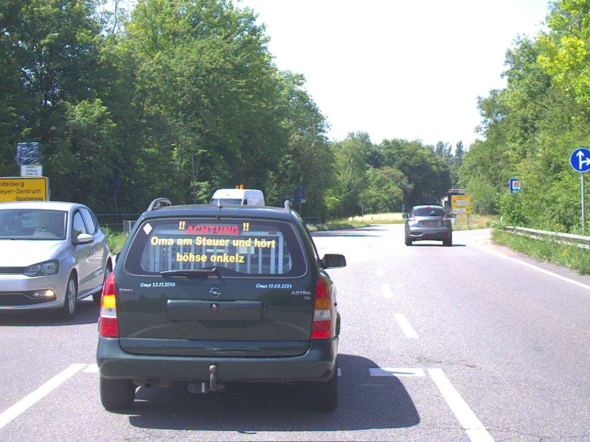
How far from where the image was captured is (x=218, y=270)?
8.57m

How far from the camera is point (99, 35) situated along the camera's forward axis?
64530 millimetres

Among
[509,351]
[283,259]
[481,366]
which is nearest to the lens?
[283,259]

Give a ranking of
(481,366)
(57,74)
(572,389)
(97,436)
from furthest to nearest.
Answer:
(57,74), (481,366), (572,389), (97,436)

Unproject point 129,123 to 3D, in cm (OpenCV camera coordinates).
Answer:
(-846, -496, 6479)

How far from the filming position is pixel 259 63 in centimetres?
7606

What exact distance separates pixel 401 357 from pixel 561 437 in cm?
410

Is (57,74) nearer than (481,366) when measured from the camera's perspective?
No

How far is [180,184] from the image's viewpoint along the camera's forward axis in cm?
7369

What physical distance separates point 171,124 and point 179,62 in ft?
14.3

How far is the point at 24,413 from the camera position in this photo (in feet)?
28.7

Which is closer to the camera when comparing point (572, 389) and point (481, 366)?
point (572, 389)

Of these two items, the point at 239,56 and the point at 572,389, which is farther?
the point at 239,56

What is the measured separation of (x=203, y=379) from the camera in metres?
8.02

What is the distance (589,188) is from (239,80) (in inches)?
1559

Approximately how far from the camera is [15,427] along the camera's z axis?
8217 mm

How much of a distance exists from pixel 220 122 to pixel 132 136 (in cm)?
713

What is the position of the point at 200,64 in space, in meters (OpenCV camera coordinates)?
(-5.58, -9.18, 74.38)

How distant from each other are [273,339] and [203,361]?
467mm

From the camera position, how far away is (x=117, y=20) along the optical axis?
7049cm

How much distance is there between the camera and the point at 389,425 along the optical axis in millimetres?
8468

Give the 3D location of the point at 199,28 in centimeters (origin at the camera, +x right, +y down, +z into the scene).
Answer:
(-566, -1133, 7496)

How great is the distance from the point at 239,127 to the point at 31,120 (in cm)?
2329
